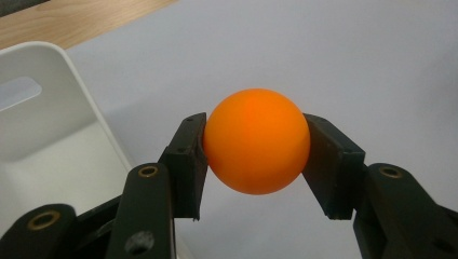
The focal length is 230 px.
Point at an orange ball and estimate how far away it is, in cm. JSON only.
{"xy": [256, 134], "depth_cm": 8.3}
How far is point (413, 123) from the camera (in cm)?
27.9
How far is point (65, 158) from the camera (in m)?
0.212
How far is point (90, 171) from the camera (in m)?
0.212
